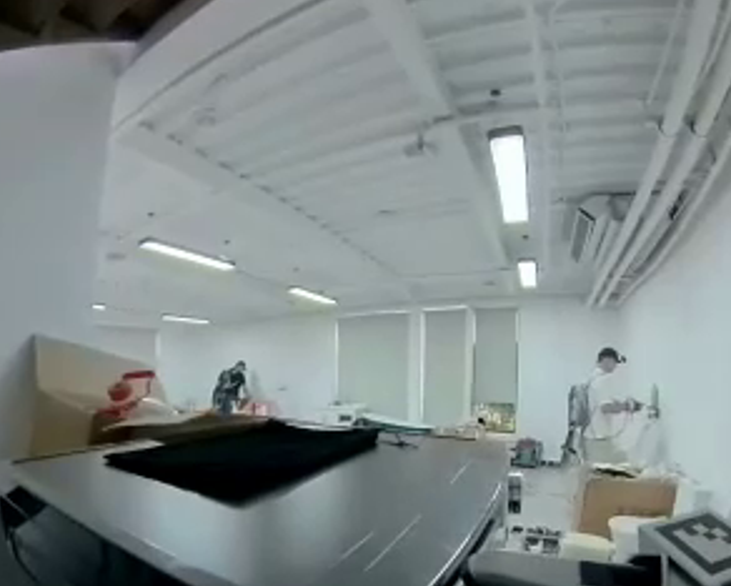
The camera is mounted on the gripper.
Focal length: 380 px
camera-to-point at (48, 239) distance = 116.6 centimeters.
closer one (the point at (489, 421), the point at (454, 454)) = The point at (454, 454).
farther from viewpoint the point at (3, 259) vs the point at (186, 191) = The point at (186, 191).
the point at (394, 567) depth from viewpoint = 16.6 centimeters.
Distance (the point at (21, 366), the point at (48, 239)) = 48.6 centimeters.
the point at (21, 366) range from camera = 98.0 centimeters.
